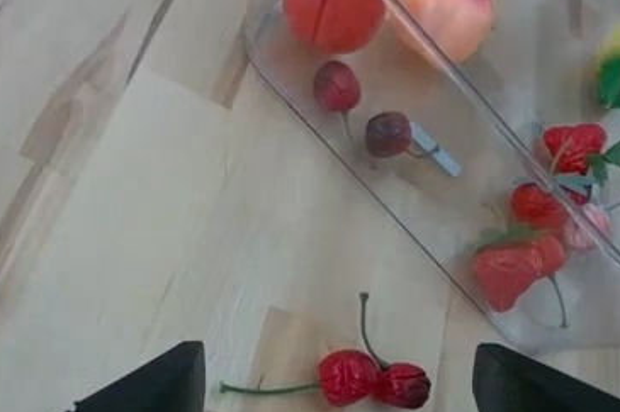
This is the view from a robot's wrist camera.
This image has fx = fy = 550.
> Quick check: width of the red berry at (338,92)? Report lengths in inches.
0.9 inches
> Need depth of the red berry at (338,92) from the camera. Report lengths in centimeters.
26.1 centimeters
